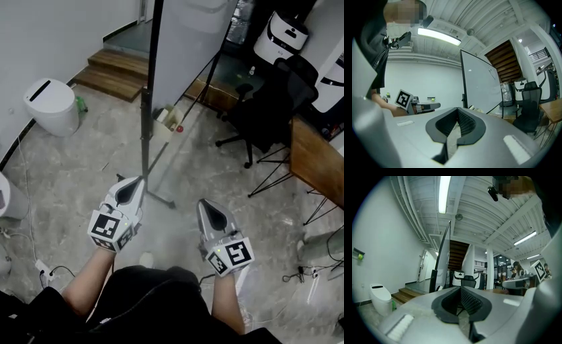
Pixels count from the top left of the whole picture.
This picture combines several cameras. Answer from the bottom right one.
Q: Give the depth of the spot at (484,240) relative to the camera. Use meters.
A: Roughly 2.25m from the viewpoint.
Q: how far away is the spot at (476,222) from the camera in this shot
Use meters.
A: I'd estimate 1.44m.
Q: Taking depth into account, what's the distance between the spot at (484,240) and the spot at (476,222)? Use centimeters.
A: It comes to 112cm.
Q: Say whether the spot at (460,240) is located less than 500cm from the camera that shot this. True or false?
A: true
